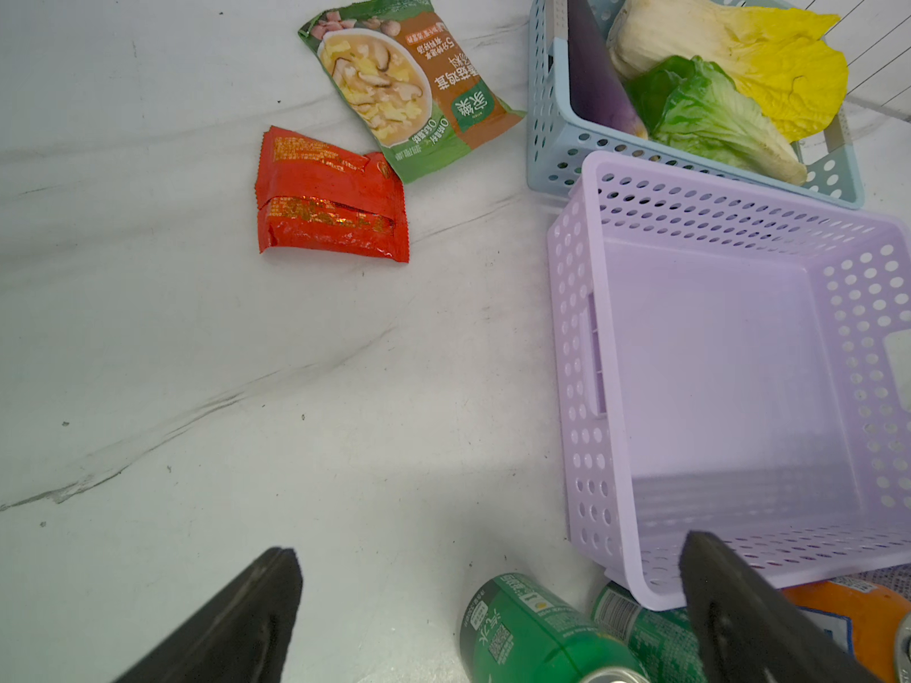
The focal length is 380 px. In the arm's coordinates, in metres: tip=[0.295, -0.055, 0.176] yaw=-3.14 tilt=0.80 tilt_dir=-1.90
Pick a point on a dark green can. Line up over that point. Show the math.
Dark green can: at (530, 638)
Going straight down, the gripper lands at: (383, 499)
Error right in the image ≈ 0.061 m
Error up in the image ≈ -0.053 m
Image right, in the arm's axes = (cos(yaw), sin(yaw)) = (cos(-3.14), sin(-3.14)) = (-1.000, -0.002)
Image up, in the arm's axes = (-sin(yaw), cos(yaw)) = (0.002, -1.000)
Move = error right × image right + error up × image up = 0.061 × (-1.000, -0.002) + (-0.053) × (0.002, -1.000) = (-0.061, 0.053) m
Target = tip + move = (0.295, -0.055) + (-0.061, 0.053) = (0.234, -0.002) m
Length of the move = √((-0.061)² + 0.053²) = 0.081 m
Lined up to begin with (within 0.02 m)? 0.081 ≥ 0.02, so no
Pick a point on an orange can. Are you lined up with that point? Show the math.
Orange can: at (899, 638)
Going straight down, the gripper lands at: (383, 499)
Error right in the image ≈ 0.245 m
Error up in the image ≈ -0.060 m
Image right, in the arm's axes = (cos(yaw), sin(yaw)) = (cos(-3.14), sin(-3.14)) = (-1.000, -0.002)
Image up, in the arm's axes = (-sin(yaw), cos(yaw)) = (0.002, -1.000)
Move = error right × image right + error up × image up = 0.245 × (-1.000, -0.002) + (-0.060) × (0.002, -1.000) = (-0.245, 0.060) m
Target = tip + move = (0.295, -0.055) + (-0.245, 0.060) = (0.050, 0.005) m
Length of the move = √((-0.245)² + 0.060²) = 0.252 m
Lined up (within 0.02 m)? 0.252 ≥ 0.02, so no
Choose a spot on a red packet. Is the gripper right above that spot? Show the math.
Red packet: at (329, 195)
Going straight down, the gripper lands at: (383, 499)
Error right in the image ≈ -0.048 m
Error up in the image ≈ 0.180 m
Image right, in the arm's axes = (cos(yaw), sin(yaw)) = (cos(-3.14), sin(-3.14)) = (-1.000, -0.002)
Image up, in the arm's axes = (-sin(yaw), cos(yaw)) = (0.002, -1.000)
Move = error right × image right + error up × image up = -0.048 × (-1.000, -0.002) + 0.180 × (0.002, -1.000) = (0.048, -0.180) m
Target = tip + move = (0.295, -0.055) + (0.048, -0.180) = (0.343, -0.235) m
Length of the move = √(0.048² + (-0.180)²) = 0.186 m
Lined up (within 0.02 m)? 0.186 ≥ 0.02, so no
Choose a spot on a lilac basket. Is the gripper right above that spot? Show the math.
Lilac basket: at (762, 408)
Going straight down, the gripper lands at: (383, 499)
Error right in the image ≈ 0.339 m
Error up in the image ≈ 0.063 m
Image right, in the arm's axes = (cos(yaw), sin(yaw)) = (cos(-3.14), sin(-3.14)) = (-1.000, -0.002)
Image up, in the arm's axes = (-sin(yaw), cos(yaw)) = (0.002, -1.000)
Move = error right × image right + error up × image up = 0.339 × (-1.000, -0.002) + 0.063 × (0.002, -1.000) = (-0.339, -0.064) m
Target = tip + move = (0.295, -0.055) + (-0.339, -0.064) = (-0.044, -0.119) m
Length of the move = √((-0.339)² + (-0.064)²) = 0.345 m
Lined up (within 0.02 m)? 0.345 ≥ 0.02, so no
